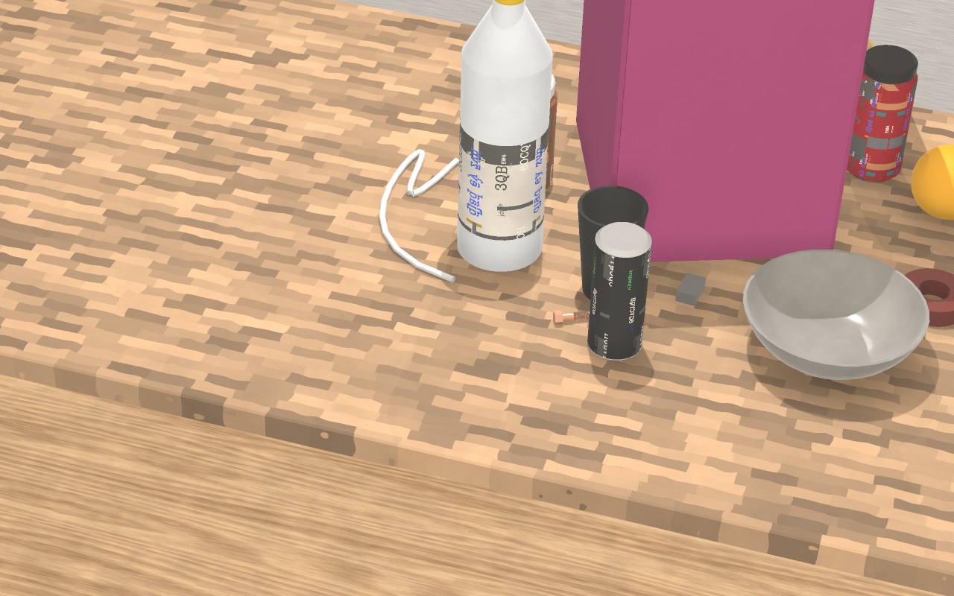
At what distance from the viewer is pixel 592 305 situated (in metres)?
1.985

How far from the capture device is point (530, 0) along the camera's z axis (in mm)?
2771

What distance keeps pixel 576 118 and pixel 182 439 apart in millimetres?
1157

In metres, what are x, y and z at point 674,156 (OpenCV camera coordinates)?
(0.194, -0.140, 2.053)

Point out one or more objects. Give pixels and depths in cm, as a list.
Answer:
- bolt (569, 316): 204.9 cm
- can (618, 290): 195.2 cm

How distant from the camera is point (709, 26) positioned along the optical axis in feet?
6.434

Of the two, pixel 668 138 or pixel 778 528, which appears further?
pixel 668 138

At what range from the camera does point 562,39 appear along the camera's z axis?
2793 mm

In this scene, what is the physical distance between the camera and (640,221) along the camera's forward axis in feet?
6.610

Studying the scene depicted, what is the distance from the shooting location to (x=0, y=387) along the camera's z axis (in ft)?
10.915

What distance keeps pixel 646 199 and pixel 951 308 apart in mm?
320

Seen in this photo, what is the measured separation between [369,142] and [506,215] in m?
0.278

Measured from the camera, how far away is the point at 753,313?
2.020m

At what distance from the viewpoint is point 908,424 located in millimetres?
1950

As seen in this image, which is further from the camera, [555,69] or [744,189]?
[555,69]

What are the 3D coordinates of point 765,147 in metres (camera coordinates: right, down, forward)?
(0.284, -0.148, 2.055)

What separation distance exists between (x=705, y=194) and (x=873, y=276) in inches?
7.28

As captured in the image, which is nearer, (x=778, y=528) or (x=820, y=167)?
(x=778, y=528)
